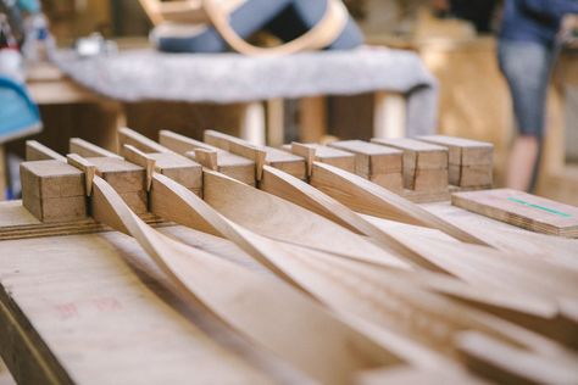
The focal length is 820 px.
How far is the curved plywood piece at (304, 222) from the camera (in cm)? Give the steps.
Opposite edges: (203, 184), (410, 269)
Actual size ~ 27.6 cm
Apparent size = sqrt((410 - 203)**2 + (269 - 184)**2) = 224 px
Depth = focal length * actual size / apparent size = 820 * 27.6 / 224 = 101.0 cm
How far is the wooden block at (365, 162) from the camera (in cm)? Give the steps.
Opposite edges: (328, 144), (402, 162)
Actual size ~ 12.5 cm
Apparent size = sqrt((402 - 328)**2 + (162 - 144)**2) = 76 px
Depth = focal length * actual size / apparent size = 820 * 12.5 / 76 = 134.9 cm
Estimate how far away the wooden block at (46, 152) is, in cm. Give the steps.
Opposite edges: (25, 157), (66, 158)
Actual size ~ 7.1 cm
Apparent size = sqrt((66 - 25)**2 + (158 - 157)**2) = 41 px
Depth = focal length * actual size / apparent size = 820 * 7.1 / 41 = 142.0 cm
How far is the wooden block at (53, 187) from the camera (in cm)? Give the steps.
Opposite edges: (21, 192), (85, 192)
Actual size ~ 8.8 cm
Apparent size = 85 - 21 = 64 px
Depth = focal length * actual size / apparent size = 820 * 8.8 / 64 = 112.8 cm
